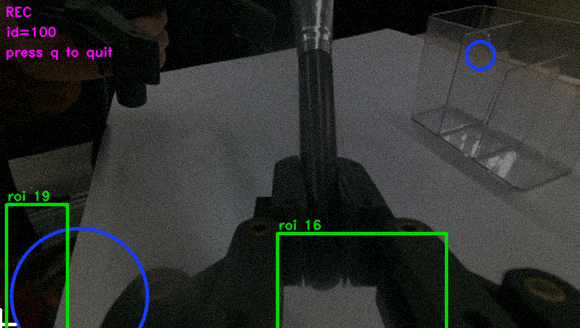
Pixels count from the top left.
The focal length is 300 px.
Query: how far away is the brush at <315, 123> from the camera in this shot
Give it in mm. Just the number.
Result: 86
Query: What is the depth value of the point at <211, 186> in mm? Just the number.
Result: 254
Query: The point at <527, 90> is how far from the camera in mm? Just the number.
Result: 192
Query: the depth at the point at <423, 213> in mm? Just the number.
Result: 212
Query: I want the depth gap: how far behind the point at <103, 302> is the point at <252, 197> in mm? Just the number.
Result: 61
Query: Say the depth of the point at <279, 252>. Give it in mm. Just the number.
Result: 61
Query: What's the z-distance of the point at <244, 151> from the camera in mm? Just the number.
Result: 290
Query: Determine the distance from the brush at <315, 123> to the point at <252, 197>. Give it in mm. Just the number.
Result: 162
